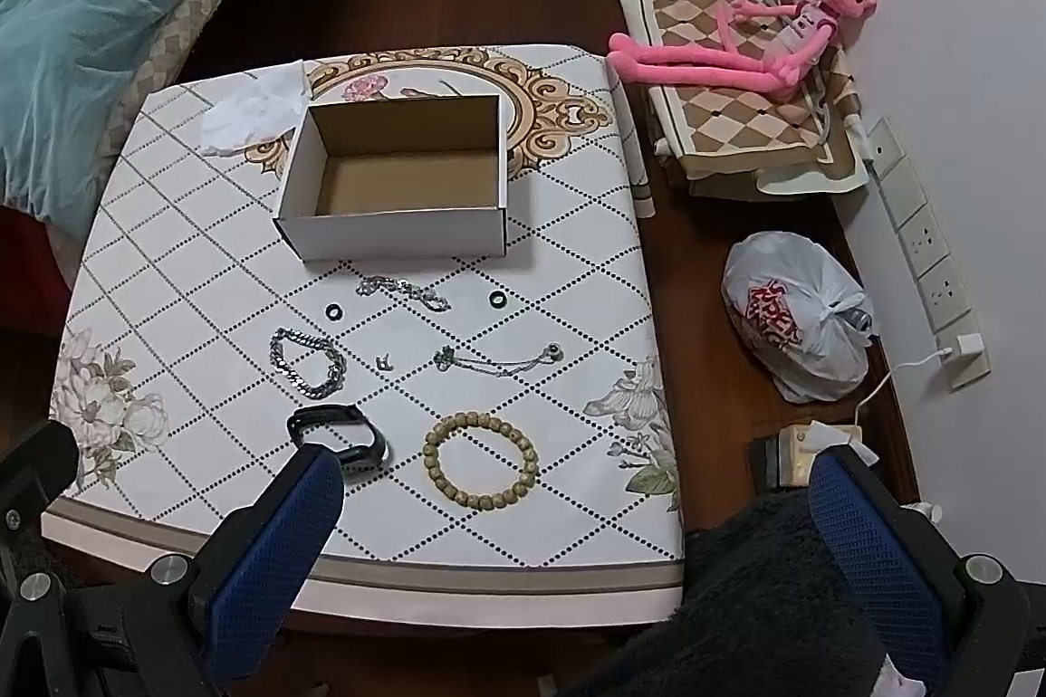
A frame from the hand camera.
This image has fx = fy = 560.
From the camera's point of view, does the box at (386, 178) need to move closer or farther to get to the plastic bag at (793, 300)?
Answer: farther
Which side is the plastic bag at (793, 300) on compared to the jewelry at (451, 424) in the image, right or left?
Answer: right
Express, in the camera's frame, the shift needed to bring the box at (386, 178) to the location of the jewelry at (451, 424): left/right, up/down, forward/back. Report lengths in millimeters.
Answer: right 82, then down 196, then back 91
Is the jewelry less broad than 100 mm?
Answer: Yes.
